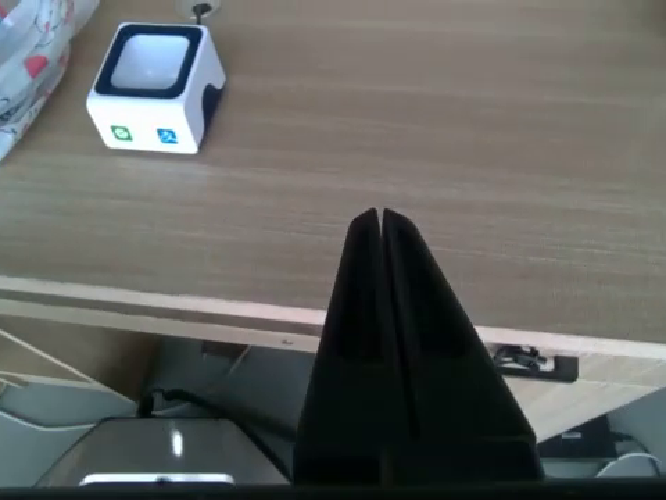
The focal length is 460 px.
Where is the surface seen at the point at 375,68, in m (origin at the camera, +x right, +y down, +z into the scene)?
(0.049, -0.205, 0.514)

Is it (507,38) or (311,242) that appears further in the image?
(507,38)

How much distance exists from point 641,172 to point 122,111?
0.486 m

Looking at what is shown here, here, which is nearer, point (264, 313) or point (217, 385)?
point (264, 313)

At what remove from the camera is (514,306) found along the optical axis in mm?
361

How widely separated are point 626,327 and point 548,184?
0.471 ft

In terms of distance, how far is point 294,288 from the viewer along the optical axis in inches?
14.71

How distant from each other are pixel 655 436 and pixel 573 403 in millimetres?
612

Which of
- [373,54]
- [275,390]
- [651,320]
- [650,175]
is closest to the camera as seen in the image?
[651,320]

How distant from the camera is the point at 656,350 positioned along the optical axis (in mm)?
354

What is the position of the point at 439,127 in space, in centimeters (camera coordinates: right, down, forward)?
(10.9, -12.5, 46.3)

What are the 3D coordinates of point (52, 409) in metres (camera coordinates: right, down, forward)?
(-0.629, 0.356, 1.031)

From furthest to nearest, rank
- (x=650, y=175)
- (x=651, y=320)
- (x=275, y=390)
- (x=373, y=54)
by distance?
(x=275, y=390), (x=373, y=54), (x=650, y=175), (x=651, y=320)

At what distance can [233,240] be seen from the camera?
0.398 metres

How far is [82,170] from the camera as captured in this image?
44.5cm

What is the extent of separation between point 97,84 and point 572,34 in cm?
52.7

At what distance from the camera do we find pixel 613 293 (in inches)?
14.37

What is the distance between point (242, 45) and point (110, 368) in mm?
721

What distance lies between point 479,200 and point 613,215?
0.119 metres

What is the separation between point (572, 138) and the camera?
45.1 centimetres

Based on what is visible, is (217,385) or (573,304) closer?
(573,304)

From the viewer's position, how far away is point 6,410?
3.389ft

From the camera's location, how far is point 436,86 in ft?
1.625
